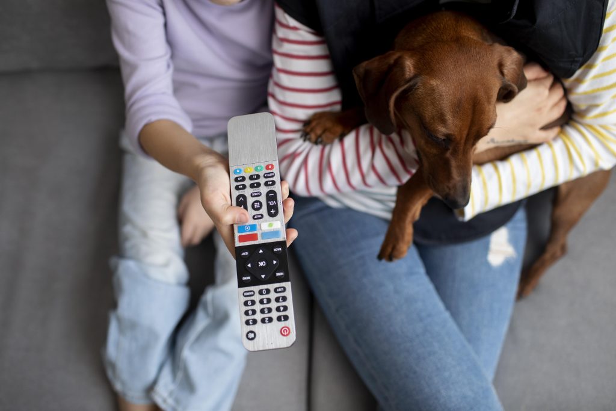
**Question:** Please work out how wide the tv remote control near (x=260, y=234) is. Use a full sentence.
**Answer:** The width across the tv remote control near (x=260, y=234) works out to 4.8 cm.

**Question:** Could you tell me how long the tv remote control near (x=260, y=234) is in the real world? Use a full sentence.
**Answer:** A ruler laid along the tv remote control near (x=260, y=234) would read about 22.4 cm.

